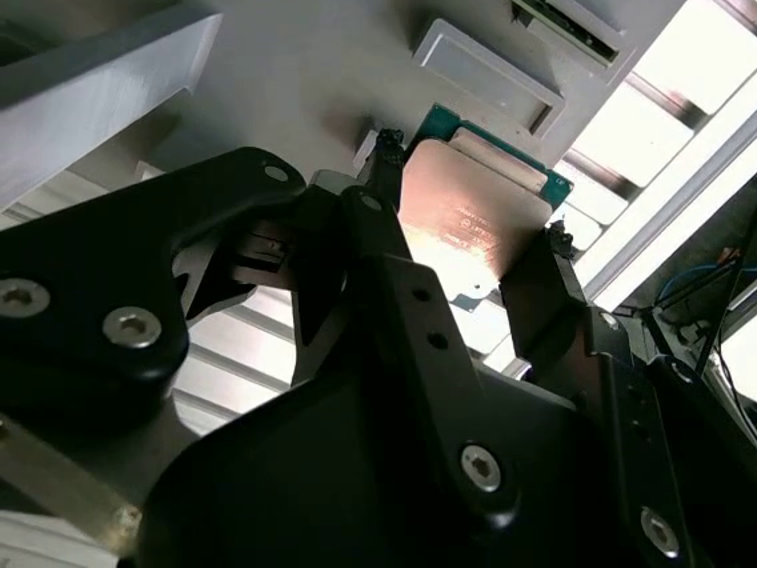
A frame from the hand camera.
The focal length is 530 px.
the grey moulded fixture plate at (457, 58) width, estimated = 1.7 centimeters
length (the grey moulded fixture plate at (457, 58)) = 5.7 centimeters
